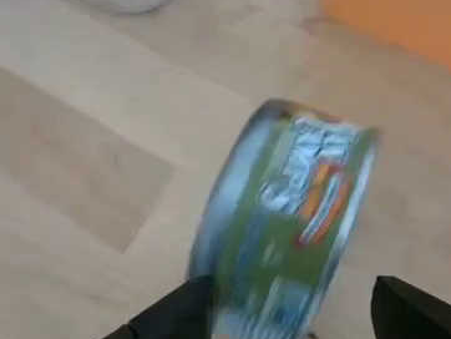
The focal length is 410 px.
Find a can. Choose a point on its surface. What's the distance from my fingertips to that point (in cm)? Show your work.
Where the fingertips would meet: pixel (290, 290), depth ≈ 10.9 cm
Can: pixel (289, 188), depth ≈ 10.0 cm
Forward = object depth - fingertip depth = 10.0 - 10.9 = -0.9 cm
Right of the fingertips ≈ -0.1 cm
Down from the fingertips ≈ -2.7 cm
Straight-line distance = √(forward² + right² + down²) = √((-0.9)² + (-0.1)² + (-2.7)²) = 2.8 cm
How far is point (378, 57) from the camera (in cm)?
19.9
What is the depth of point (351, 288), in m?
0.179
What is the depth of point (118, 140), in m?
0.199
